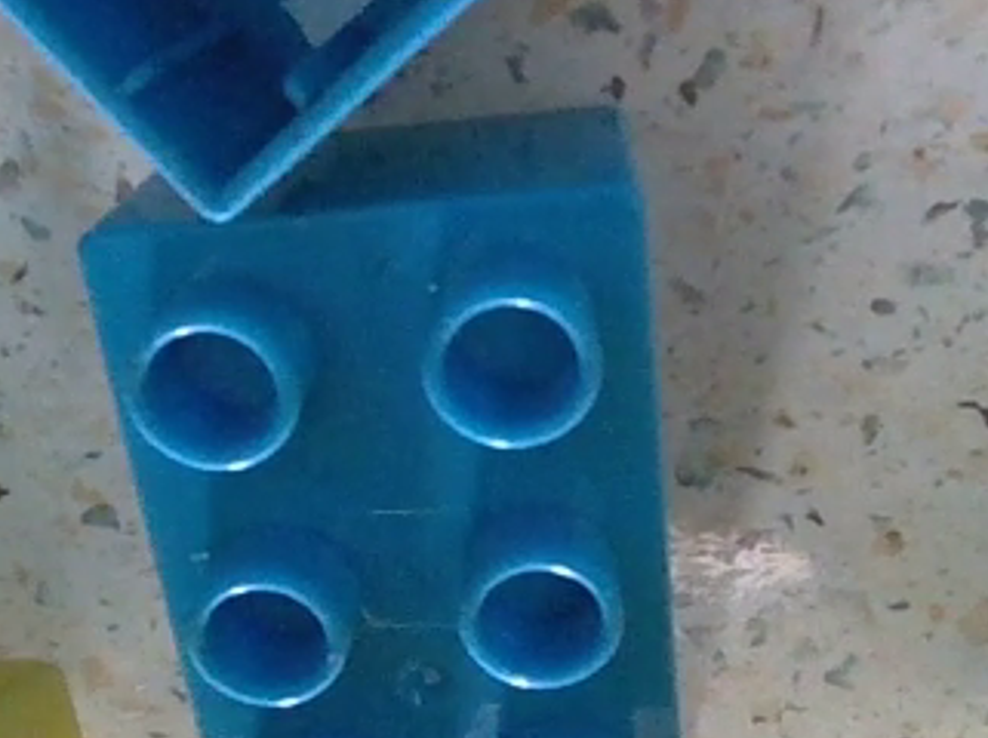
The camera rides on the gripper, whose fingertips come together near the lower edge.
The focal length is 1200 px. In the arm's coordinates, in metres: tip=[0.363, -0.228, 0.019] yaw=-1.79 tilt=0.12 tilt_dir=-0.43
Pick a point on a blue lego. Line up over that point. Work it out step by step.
Blue lego: at (401, 579)
Where the gripper would land: (554, 736)
Offset right in the image ≈ -0.009 m
Offset up in the image ≈ 0.024 m
Image right, in the arm's axes = (cos(yaw), sin(yaw)) = (cos(-1.79), sin(-1.79)) = (-0.217, -0.976)
Image up, in the arm's axes = (-sin(yaw), cos(yaw)) = (0.976, -0.217)
Move = offset right · image right + offset up · image up = -0.009 · (-0.217, -0.976) + 0.024 · (0.976, -0.217) = (0.025, 0.004) m
Target = tip + move = (0.363, -0.228) + (0.025, 0.004) = (0.388, -0.224) m
Distance to move = √(0.025² + 0.004²) = 0.025 m
Lined up before moving (within 0.02 m)? 0.025 ≥ 0.02, so no
